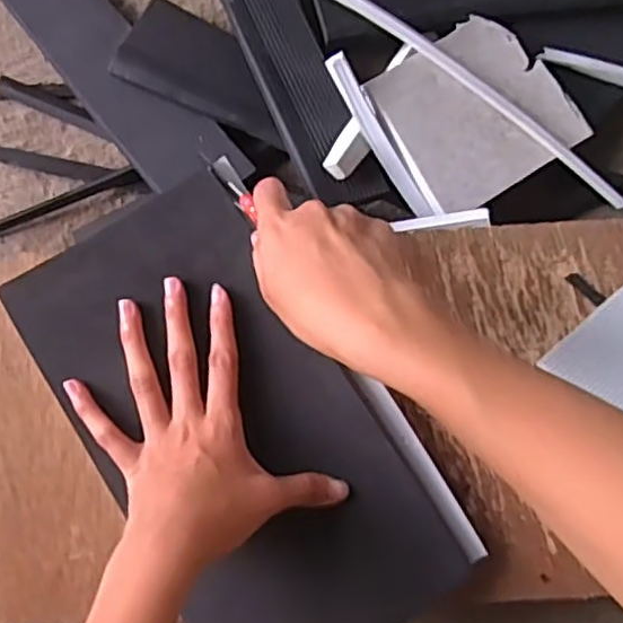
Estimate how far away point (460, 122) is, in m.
0.496
